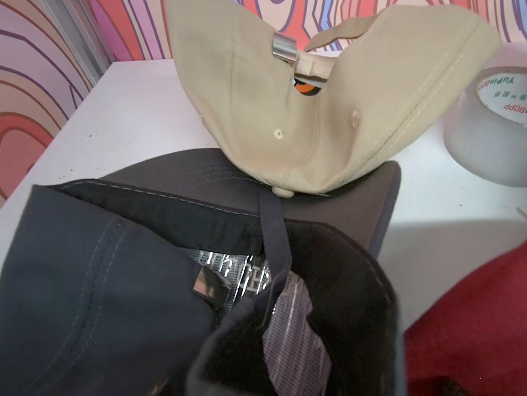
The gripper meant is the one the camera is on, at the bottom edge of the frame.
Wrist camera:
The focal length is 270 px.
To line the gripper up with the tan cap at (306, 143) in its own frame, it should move 0.4 centimeters to the right and 5.3 centimeters up.
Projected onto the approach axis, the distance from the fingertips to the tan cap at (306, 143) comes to 16.1 centimeters.
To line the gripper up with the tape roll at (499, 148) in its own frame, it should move 15.5 centimeters to the right and 5.0 centimeters up.
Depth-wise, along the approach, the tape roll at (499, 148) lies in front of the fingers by 15.8 centimeters.
